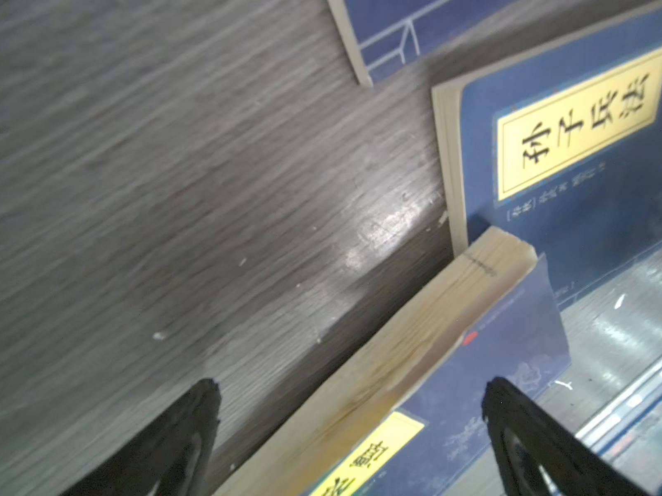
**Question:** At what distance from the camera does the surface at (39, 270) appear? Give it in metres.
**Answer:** approx. 0.084 metres

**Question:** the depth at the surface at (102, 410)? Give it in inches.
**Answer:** approx. 4.1 inches

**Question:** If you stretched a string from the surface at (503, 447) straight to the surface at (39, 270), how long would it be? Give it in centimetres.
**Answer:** approx. 14.1 centimetres

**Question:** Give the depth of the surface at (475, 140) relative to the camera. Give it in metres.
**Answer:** approx. 0.093 metres

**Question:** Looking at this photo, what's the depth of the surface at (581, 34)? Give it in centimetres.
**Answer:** approx. 9.1 centimetres

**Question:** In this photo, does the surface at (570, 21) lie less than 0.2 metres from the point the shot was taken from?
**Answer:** yep

